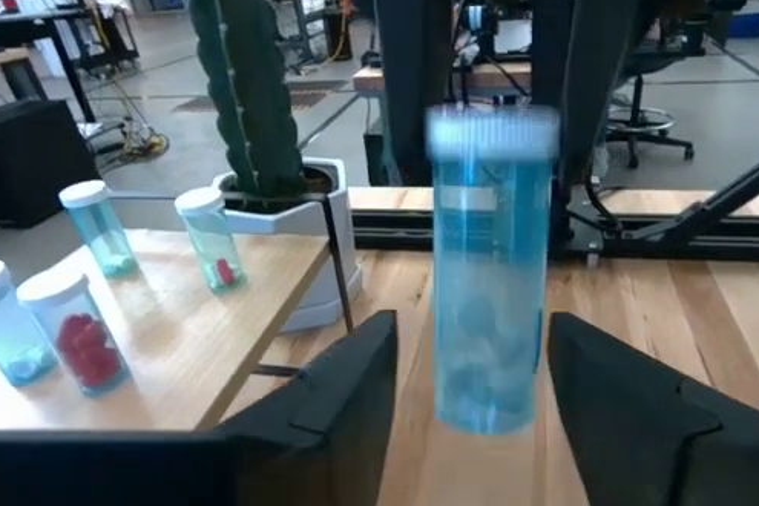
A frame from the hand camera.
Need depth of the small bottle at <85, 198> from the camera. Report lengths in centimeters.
About 31 cm.
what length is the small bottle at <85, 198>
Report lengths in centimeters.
Maybe 6 cm.
